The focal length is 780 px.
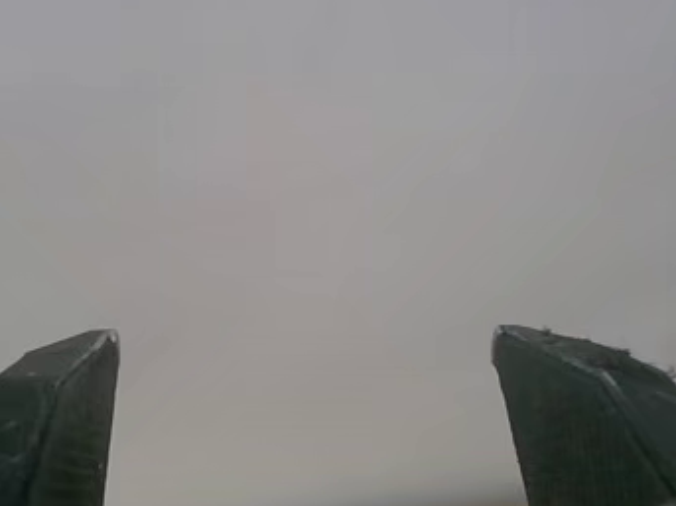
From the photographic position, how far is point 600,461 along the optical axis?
75 millimetres

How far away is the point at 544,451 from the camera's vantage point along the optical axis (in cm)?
8.8

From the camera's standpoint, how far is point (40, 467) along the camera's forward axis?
0.064 m

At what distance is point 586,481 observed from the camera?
0.256ft

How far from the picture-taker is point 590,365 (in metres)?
0.080

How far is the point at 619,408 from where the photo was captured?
7.3cm
